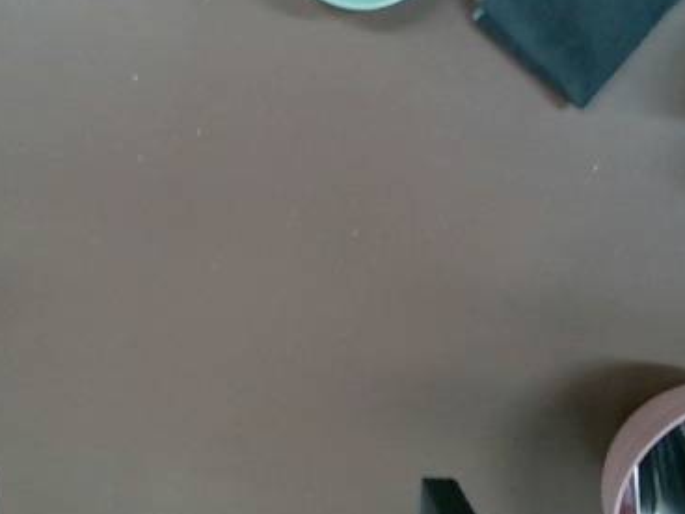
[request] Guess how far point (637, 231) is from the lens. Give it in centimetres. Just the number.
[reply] 60.7
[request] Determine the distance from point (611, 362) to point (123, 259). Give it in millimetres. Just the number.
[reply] 416
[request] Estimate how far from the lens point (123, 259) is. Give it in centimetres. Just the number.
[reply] 58.4
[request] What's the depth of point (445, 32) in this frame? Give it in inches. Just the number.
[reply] 22.1
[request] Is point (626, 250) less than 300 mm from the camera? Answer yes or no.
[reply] no
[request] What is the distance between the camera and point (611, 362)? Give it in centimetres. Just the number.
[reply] 63.2
